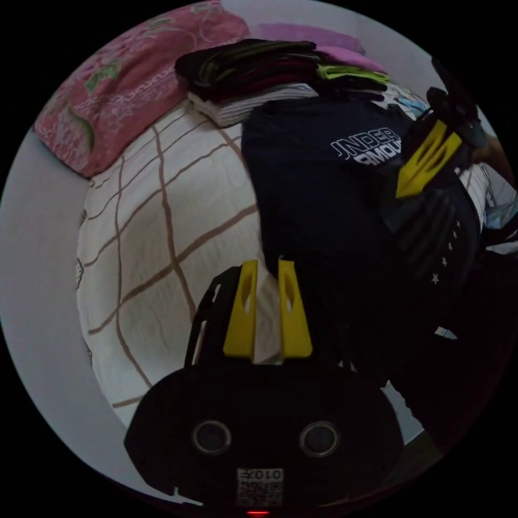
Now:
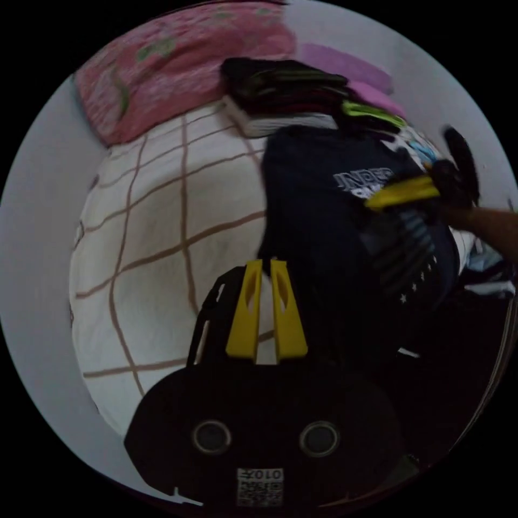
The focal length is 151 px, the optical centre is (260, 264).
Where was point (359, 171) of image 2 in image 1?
[356, 135]
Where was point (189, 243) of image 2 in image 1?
[180, 259]
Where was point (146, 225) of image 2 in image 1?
[136, 249]
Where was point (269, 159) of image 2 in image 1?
[248, 143]
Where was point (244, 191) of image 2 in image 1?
[228, 187]
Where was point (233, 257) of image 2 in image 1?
[229, 266]
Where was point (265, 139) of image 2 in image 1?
[240, 124]
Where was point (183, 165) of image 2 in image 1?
[161, 176]
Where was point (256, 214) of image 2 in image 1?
[246, 210]
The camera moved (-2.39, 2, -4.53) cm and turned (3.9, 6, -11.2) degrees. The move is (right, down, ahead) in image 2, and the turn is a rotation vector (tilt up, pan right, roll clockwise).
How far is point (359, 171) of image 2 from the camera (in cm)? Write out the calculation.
In image 1: (356, 135)
Lens distortion: too large to triangulate
Depth by eye ≈ 31.3 cm
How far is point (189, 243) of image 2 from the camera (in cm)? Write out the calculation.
In image 1: (180, 259)
Lens distortion: too large to triangulate
Depth by eye ≈ 27.0 cm
